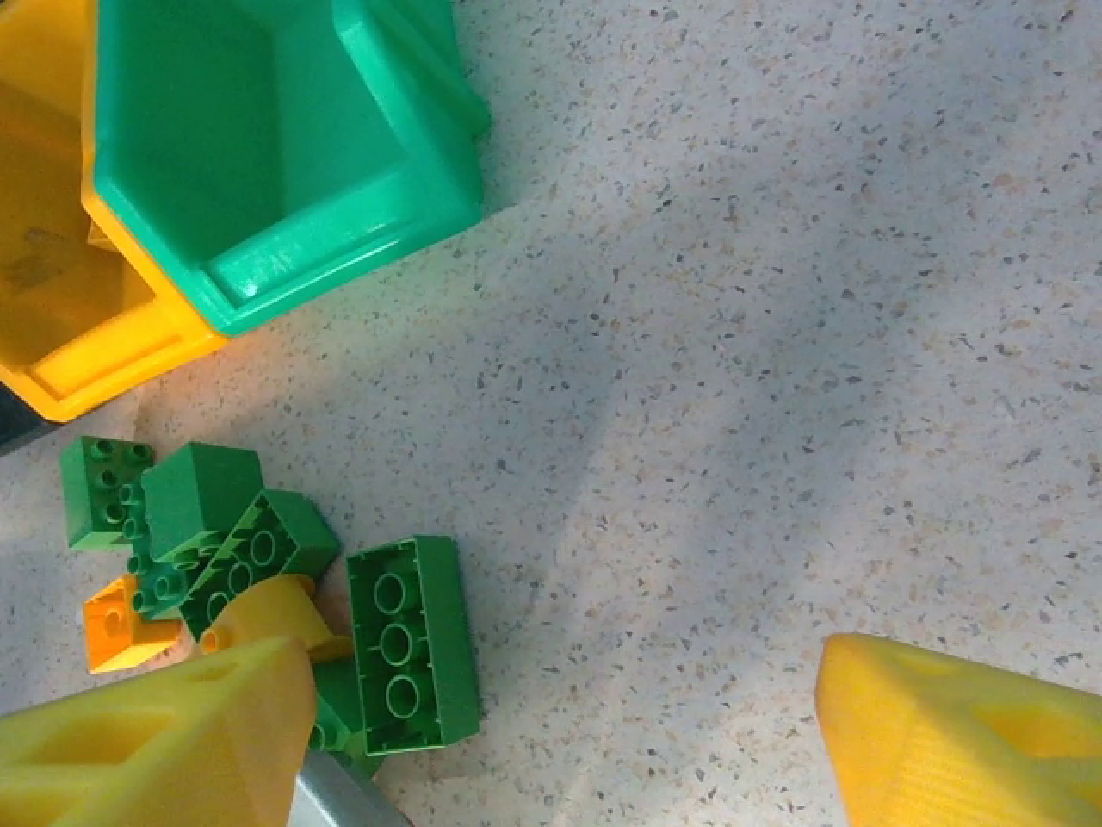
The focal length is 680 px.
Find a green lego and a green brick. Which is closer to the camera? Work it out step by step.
Green lego: at (415, 659), depth ≈ 21.2 cm
Green brick: at (200, 490), depth ≈ 25.8 cm
Compare the depths: 21.2 < 25.8
Answer: green lego
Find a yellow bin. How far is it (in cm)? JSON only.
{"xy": [112, 340], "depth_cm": 28.0}
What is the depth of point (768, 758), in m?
0.18
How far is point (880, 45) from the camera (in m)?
0.20
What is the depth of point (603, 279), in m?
0.23
